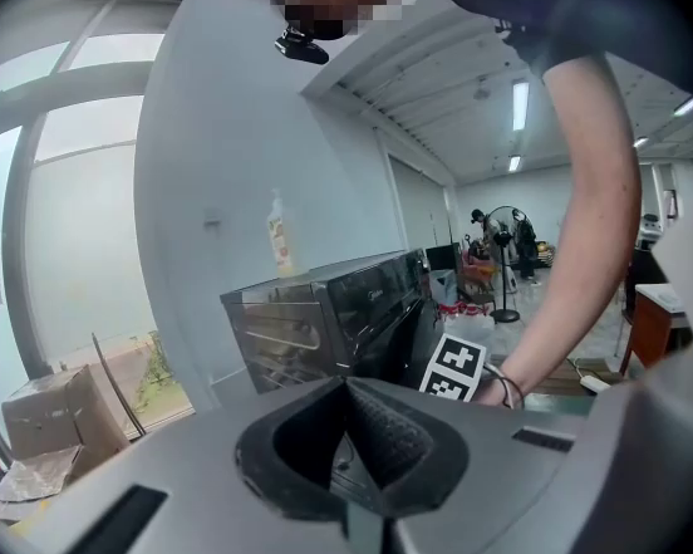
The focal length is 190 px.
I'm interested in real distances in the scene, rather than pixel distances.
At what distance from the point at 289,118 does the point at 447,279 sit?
82.24 inches

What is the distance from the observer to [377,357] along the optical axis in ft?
1.15

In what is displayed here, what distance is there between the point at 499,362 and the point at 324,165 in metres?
2.43

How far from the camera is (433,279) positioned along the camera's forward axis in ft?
5.85

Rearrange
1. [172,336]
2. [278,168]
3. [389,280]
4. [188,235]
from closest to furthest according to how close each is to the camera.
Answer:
[389,280]
[172,336]
[188,235]
[278,168]

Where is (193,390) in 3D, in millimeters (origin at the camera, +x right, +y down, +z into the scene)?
(-759, 560, 698)

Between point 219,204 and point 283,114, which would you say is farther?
point 283,114

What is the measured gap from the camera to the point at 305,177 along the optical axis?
138.8cm

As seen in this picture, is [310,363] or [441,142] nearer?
[310,363]

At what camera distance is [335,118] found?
1739 millimetres

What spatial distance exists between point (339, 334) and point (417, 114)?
3.56m

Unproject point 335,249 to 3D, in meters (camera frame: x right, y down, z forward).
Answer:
(-0.088, -0.230, 1.560)

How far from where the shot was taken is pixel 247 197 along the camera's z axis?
1.04m

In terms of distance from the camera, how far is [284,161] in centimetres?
124.5

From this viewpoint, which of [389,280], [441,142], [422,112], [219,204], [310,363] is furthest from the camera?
[441,142]

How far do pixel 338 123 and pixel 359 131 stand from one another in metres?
0.42

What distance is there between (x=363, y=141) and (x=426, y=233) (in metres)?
1.76

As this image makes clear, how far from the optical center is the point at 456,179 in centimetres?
427.7

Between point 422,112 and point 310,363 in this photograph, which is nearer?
point 310,363

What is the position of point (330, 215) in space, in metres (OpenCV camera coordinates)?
(-0.132, -0.522, 1.557)

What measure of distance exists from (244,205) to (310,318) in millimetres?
1026

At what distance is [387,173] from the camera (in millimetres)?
2327

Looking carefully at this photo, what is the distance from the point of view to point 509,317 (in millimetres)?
2100
